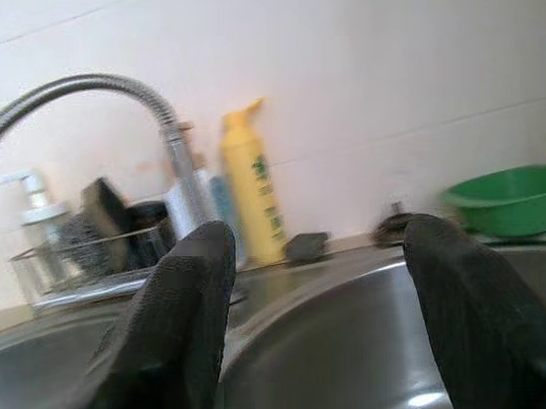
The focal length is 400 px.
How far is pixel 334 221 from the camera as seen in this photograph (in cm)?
49.6

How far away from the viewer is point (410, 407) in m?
0.383

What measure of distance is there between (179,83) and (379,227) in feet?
0.980

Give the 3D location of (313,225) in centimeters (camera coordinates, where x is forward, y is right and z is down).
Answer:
(50.2, 5.2, 2.6)

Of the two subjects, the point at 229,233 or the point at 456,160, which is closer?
the point at 229,233

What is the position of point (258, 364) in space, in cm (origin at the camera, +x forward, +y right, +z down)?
(33.4, -1.2, 13.4)

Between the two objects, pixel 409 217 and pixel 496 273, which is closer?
pixel 496 273

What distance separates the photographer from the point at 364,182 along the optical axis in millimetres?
481

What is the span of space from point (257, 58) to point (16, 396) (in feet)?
1.561

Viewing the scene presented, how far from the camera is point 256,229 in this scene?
1.532ft

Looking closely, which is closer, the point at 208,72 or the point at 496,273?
the point at 496,273

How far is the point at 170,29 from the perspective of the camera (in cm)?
47.8

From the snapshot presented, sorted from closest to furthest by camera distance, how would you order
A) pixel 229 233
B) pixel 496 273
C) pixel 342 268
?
pixel 496 273 < pixel 229 233 < pixel 342 268

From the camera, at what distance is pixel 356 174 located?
1.578ft

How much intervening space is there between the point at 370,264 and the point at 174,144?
0.232 meters

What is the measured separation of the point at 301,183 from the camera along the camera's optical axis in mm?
492

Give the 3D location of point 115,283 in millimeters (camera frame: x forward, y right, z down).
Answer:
(489, -191, 96)

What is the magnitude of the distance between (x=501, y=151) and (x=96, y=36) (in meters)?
0.505

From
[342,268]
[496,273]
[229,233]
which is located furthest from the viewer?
[342,268]

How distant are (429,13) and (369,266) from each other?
28.8cm

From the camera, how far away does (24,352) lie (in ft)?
1.541

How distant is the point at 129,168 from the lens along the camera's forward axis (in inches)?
20.48

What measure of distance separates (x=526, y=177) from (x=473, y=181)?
0.055 meters
